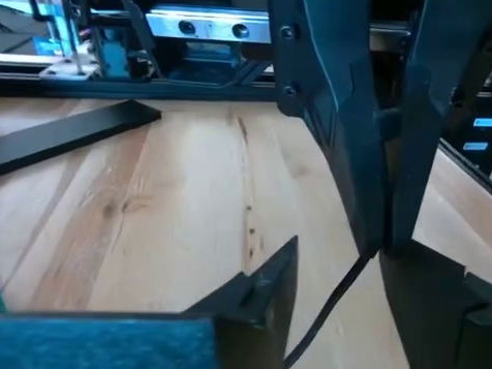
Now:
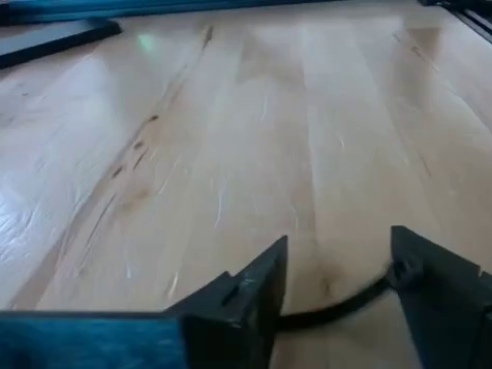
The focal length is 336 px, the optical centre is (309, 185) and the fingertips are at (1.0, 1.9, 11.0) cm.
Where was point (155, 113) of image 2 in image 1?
[247, 204]
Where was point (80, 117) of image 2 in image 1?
[185, 204]
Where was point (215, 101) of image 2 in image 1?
[287, 194]
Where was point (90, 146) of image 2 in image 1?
[214, 231]
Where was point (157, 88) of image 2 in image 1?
[232, 180]
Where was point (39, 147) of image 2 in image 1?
[170, 231]
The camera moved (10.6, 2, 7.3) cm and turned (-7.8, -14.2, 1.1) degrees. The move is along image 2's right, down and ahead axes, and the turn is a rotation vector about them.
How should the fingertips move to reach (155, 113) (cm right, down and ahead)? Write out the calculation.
Match in image 1: (247, 204)
Lens distortion: small
With the camera's turn undone = (247, 204) rotated by (7.8, 14.2, -1.1) degrees = (331, 158)
Shift in x = 331 - 155 = 176 px
Pixels from centre = 331 - 309 = 22 px
Depth = (focal length * move right - pixels from centre * move ahead) / shift = (336 * 10.6 - 22 * 7.3) / 176 = (3561.6 - 160.6) / 176 = 3401 / 176 = 19.3 cm
Right of the camera = (x - centre x) * depth / focal length = (155 - 309) * 19.3 / 336 = -8.8 cm
Down from the camera = (y - centre y) * depth / focal length = (113 - 185) * 19.3 / 336 = -4.1 cm
From the fingertips = (right, down, depth) - fingertips = (-8.8, -4.1, 19.3) - (1.0, 1.9, 11.0) = (-9.8, -6.0, 8.3) cm
Would closing now pinch that exact spot? no
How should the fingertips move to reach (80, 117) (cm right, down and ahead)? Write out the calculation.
Match in image 1: (185, 204)
Lens distortion: small
With the camera's turn undone = (185, 204) rotated by (7.8, 14.2, -1.1) degrees = (273, 160)
Shift in x = 273 - 80 = 193 px
Pixels from centre = 273 - 309 = -36 px
Depth = (focal length * move right - pixels from centre * move ahead) / shift = (336 * 10.6 - (-36) * 7.3) / 193 = (3561.6 - (-262.8)) / 193 = 3824.4 / 193 = 19.8 cm
Right of the camera: about -13.7 cm
Down from the camera: about -4.1 cm
From the fingertips = (right, down, depth) - fingertips = (-13.7, -4.1, 19.8) - (1.0, 1.9, 11.0) = (-14.7, -6.0, 8.8) cm
Would closing now pinch that exact spot? no
